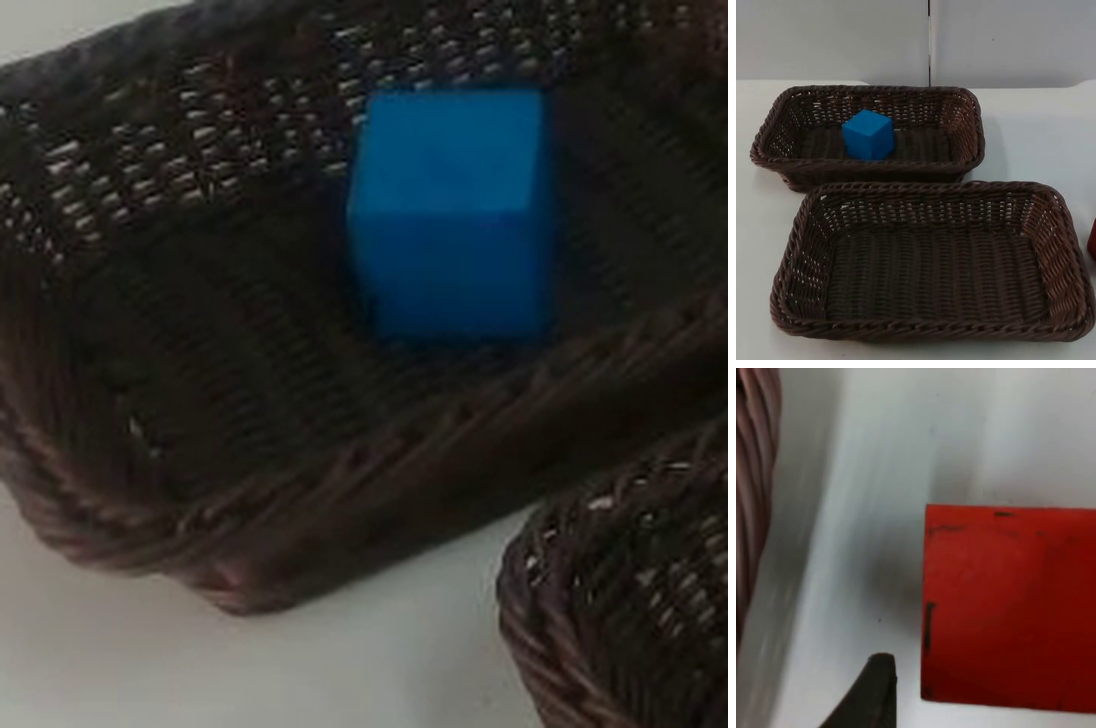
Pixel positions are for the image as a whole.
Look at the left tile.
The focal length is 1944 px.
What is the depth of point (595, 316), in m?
0.561
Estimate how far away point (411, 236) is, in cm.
52.0
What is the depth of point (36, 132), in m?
0.559
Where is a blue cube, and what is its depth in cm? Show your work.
Position in the image: (453, 214)
Endpoints: (447, 89), (455, 339)
Span in pixels = √((455 − 447)² + (339 − 89)²) = 250 px
Real span ≈ 7.0 cm
Distance = focal length × real span ÷ span in pixels = 1944 × 7.0 ÷ 250 = 54.4 cm
